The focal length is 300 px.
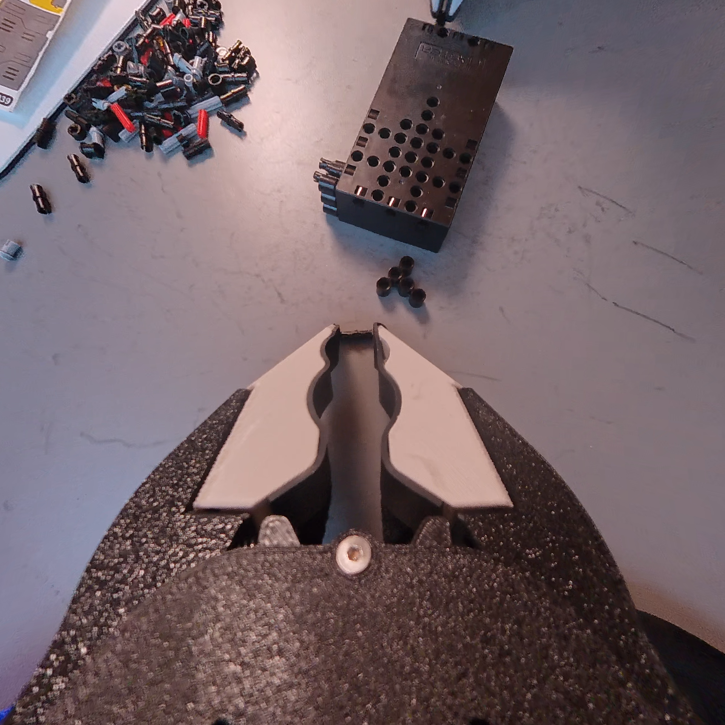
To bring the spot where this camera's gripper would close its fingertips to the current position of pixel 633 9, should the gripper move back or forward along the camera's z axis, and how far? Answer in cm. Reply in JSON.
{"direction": "forward", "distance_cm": 3.3}

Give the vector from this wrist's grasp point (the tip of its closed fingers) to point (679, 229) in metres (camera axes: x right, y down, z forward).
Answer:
(0.169, -0.057, 0.009)

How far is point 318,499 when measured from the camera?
73mm

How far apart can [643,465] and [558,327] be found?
0.074 m

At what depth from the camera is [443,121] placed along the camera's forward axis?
0.147 meters

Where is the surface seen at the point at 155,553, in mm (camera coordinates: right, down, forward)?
(-38, 35, 56)

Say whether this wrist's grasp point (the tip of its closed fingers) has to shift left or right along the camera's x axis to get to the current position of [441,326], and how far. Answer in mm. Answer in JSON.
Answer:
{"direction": "right", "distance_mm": 40}

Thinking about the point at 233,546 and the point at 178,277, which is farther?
the point at 178,277

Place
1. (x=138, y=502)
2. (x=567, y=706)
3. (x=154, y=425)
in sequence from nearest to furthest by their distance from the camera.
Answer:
(x=567, y=706) < (x=138, y=502) < (x=154, y=425)

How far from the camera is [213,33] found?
18.0cm

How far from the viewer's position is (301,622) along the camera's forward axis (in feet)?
0.145

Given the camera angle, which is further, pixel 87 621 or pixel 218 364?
pixel 218 364

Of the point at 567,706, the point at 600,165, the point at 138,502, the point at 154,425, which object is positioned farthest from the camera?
the point at 600,165

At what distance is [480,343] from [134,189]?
20.7 centimetres

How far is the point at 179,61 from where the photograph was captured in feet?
0.556

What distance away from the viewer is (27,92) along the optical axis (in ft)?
0.573

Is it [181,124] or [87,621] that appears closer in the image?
[87,621]

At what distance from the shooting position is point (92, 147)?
0.545ft

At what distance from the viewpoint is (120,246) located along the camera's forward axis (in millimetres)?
164

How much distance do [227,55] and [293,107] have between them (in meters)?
0.049

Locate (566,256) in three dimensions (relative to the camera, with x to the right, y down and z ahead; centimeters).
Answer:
(10.8, -5.6, 16.0)

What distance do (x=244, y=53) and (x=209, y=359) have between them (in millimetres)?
181

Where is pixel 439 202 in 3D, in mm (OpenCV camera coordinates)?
(35, -74, 140)

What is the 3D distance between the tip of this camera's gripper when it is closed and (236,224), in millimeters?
93

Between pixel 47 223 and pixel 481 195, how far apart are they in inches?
9.37

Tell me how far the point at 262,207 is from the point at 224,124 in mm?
59

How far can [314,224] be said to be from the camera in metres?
0.166
